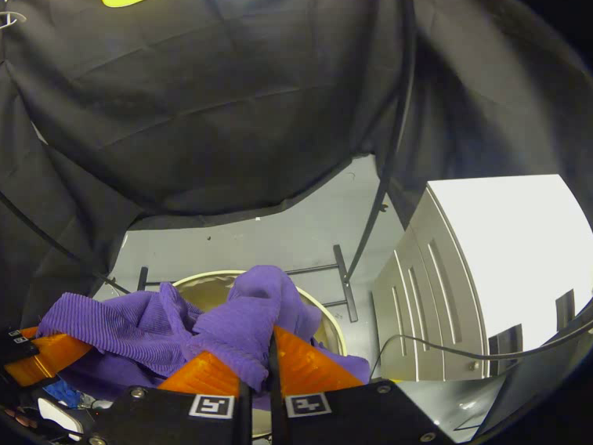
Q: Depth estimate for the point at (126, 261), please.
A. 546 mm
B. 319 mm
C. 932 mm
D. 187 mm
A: C
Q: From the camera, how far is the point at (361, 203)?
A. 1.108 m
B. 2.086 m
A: A
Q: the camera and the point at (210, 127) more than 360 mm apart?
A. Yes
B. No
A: A
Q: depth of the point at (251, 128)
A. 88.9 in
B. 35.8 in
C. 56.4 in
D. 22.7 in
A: B
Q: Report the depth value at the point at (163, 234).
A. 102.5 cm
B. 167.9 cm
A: A
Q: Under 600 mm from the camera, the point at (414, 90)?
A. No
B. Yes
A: A
